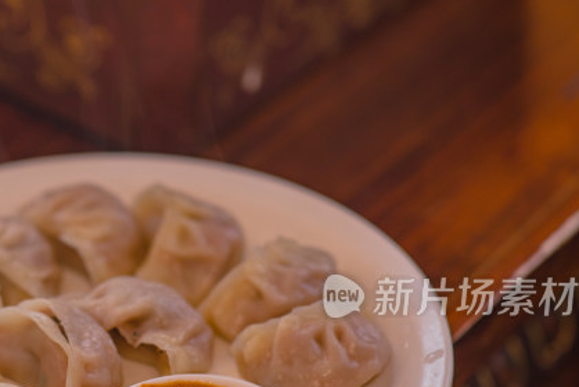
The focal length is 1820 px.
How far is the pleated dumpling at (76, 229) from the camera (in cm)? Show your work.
Edge pixels: (46, 191), (132, 274)
Real size ≈ 5.0 cm
Apparent size = √((132 - 46)² + (274 - 191)²) = 120 px
Distance from the camera = focal length × real size / apparent size = 1820 × 5.0 / 120 = 75.8 cm
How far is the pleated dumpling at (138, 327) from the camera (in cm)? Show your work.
Edge pixels: (93, 288), (210, 365)
Real size ≈ 5.5 cm
Apparent size = √((210 - 93)² + (365 - 288)²) = 140 px
Distance from the camera = focal length × real size / apparent size = 1820 × 5.5 / 140 = 71.5 cm
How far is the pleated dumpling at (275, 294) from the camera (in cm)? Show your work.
Edge pixels: (202, 314), (331, 256)
Real size ≈ 5.7 cm
Apparent size = √((331 - 202)² + (314 - 256)²) = 141 px
Distance from the camera = focal length × real size / apparent size = 1820 × 5.7 / 141 = 73.6 cm
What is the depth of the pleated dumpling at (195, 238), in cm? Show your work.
Edge pixels: (134, 203), (240, 259)
Real size ≈ 5.0 cm
Apparent size = √((240 - 134)² + (259 - 203)²) = 120 px
Distance from the camera = focal length × real size / apparent size = 1820 × 5.0 / 120 = 75.8 cm
